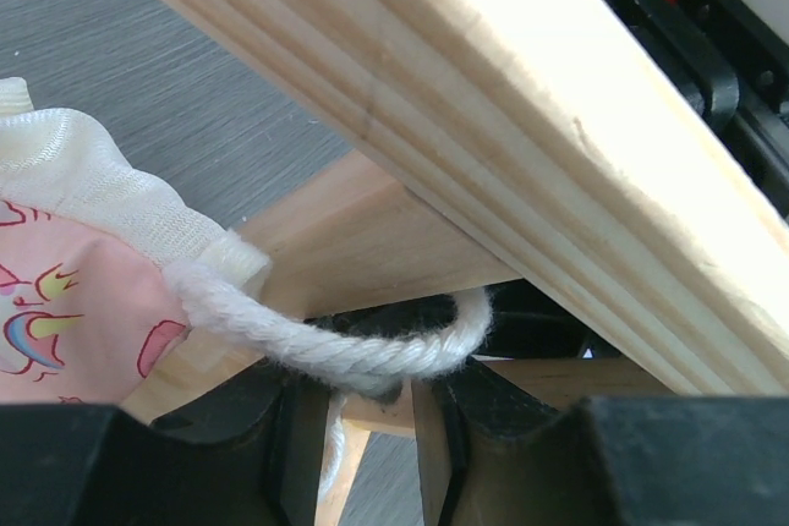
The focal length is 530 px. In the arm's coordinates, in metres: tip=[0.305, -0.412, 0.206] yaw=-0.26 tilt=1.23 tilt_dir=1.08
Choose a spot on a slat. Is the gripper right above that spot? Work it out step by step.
Slat: at (472, 66)
Going straight down, the gripper lands at: (367, 322)
Gap right in the picture ≈ -0.048 m, after correcting for the viewing angle (in raw pixels, the point is right of the landing spot)
Gap up in the picture ≈ 0.008 m
Picture right, in the arm's axes = (cos(yaw), sin(yaw)) = (cos(-0.26), sin(-0.26)) = (0.966, -0.257)
Picture up, in the arm's axes = (-sin(yaw), cos(yaw)) = (0.257, 0.966)
Move = gap right × picture right + gap up × picture up = -0.048 × (0.966, -0.257) + 0.008 × (0.257, 0.966) = (-0.044, 0.020) m
New position = tip + move = (0.305, -0.412) + (-0.044, 0.020) = (0.261, -0.392) m
Length of the move = √((-0.044)² + 0.020²) = 0.048 m
Lined up (within 0.02 m)? 0.048 ≥ 0.02, so no
